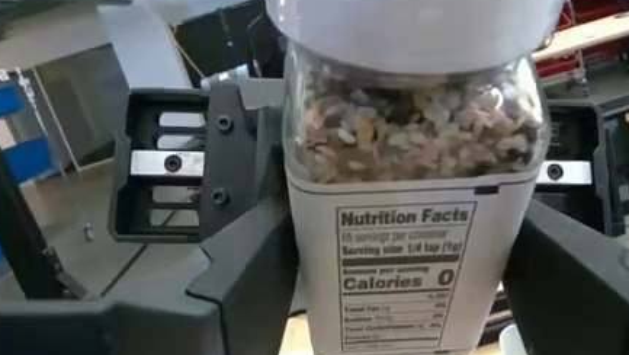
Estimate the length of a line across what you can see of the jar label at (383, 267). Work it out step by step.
Real span ≈ 3.8 cm
Edges: (303, 268), (503, 267)
Span in the image = √((503 - 303)² + (268 - 267)²) = 200 px
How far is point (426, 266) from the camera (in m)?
0.09
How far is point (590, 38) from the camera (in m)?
3.01
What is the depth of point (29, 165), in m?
3.73
